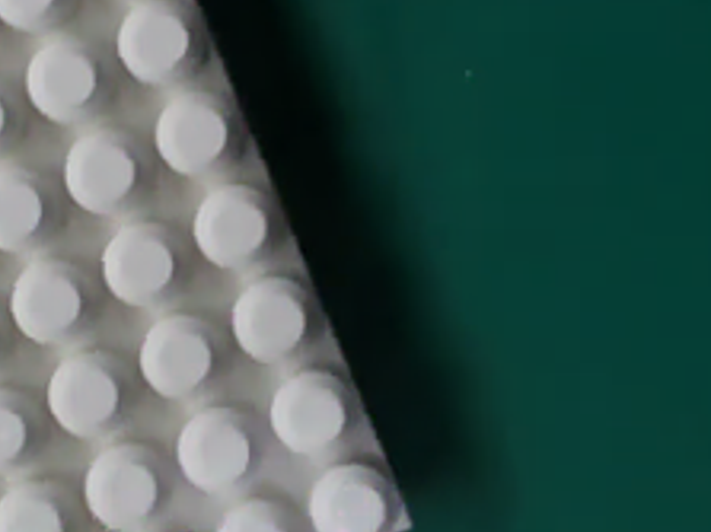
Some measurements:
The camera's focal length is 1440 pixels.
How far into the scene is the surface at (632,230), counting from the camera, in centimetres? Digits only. 51
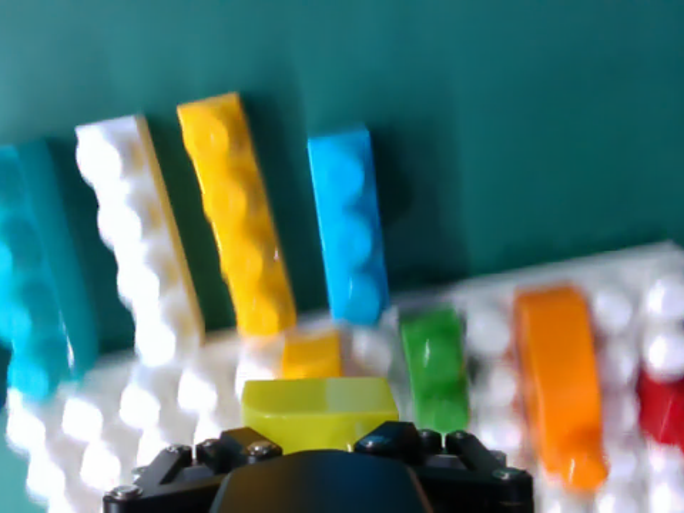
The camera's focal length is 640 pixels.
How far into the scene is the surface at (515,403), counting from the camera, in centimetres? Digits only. 37
